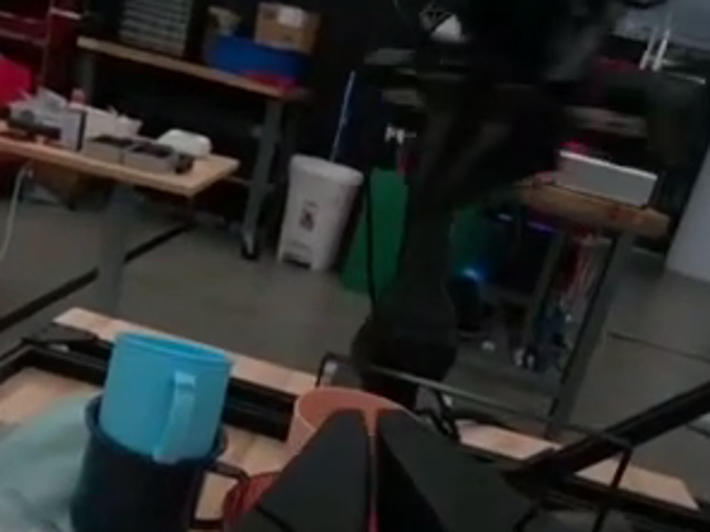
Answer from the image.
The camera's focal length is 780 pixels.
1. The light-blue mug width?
It measures about 8.2 cm.
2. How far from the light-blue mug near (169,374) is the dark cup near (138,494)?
Looks like 8.7 cm.
